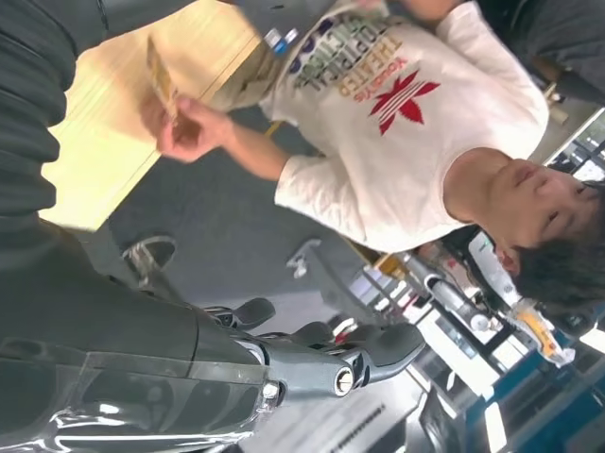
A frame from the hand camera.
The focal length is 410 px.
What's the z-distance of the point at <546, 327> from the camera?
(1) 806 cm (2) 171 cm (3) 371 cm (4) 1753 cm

2

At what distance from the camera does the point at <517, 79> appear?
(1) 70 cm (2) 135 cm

1

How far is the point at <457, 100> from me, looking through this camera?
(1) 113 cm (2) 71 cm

2

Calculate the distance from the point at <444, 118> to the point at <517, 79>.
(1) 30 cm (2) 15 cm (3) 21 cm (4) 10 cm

2

